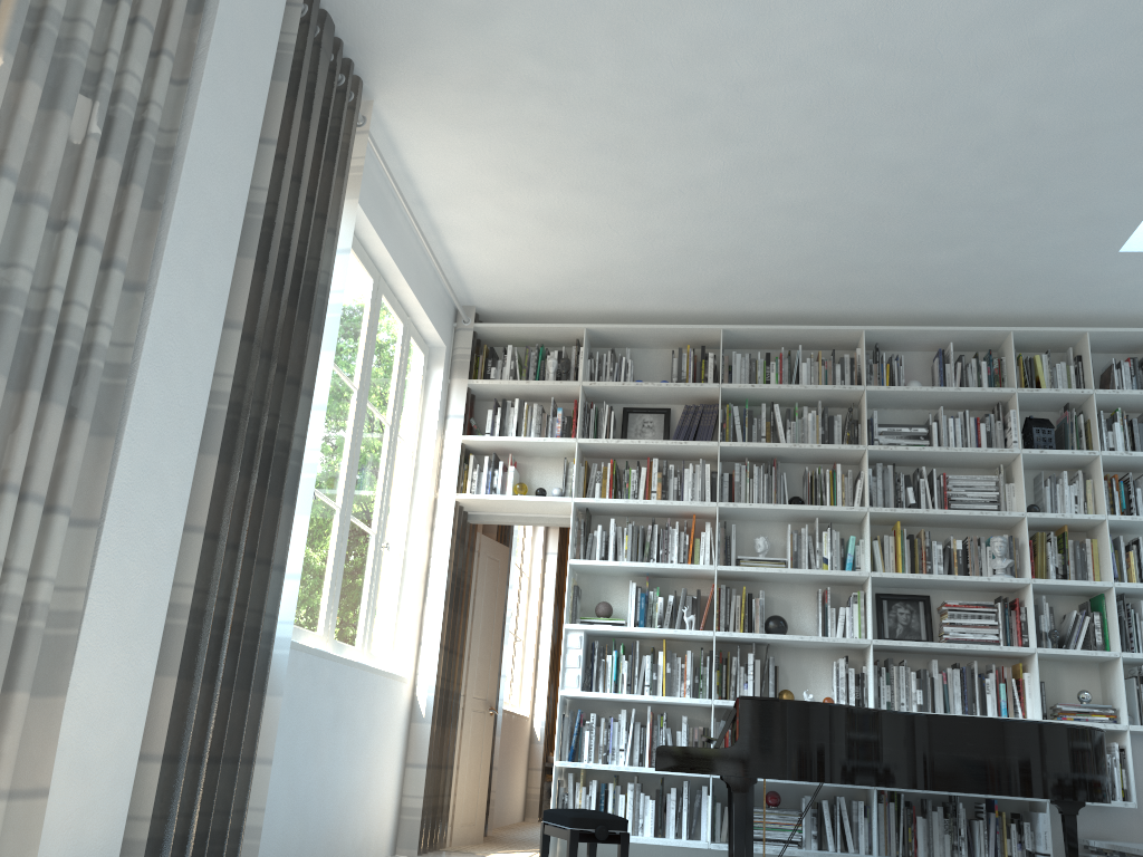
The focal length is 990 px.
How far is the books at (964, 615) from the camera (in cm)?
551.4
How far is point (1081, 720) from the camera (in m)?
5.21
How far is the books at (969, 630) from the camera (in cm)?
549.0
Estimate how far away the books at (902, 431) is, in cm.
589.2
